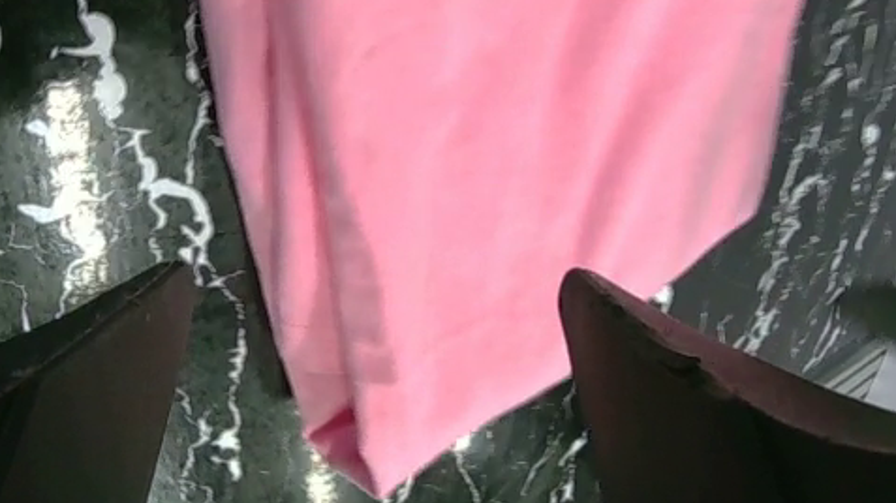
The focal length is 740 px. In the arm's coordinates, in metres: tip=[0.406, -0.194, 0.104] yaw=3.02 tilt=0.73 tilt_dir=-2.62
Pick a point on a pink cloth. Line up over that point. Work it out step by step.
Pink cloth: at (500, 14)
Spot straight below the gripper: (198, 146)
Error right in the picture ≈ 0.090 m
Error up in the picture ≈ 0.033 m
Picture right, in the arm's axes = (cos(yaw), sin(yaw)) = (cos(3.02), sin(3.02)) = (-0.993, 0.121)
Picture up, in the arm's axes = (-sin(yaw), cos(yaw)) = (-0.121, -0.993)
Move = error right * picture right + error up * picture up = 0.090 * (-0.993, 0.121) + 0.033 * (-0.121, -0.993) = (-0.093, -0.022) m
New position = tip + move = (0.406, -0.194) + (-0.093, -0.022) = (0.313, -0.216) m
Length of the move = sqrt((-0.093)^2 + (-0.022)^2) = 0.096 m
Lined up already (within 0.02 m)? 0.096 >= 0.02, so no
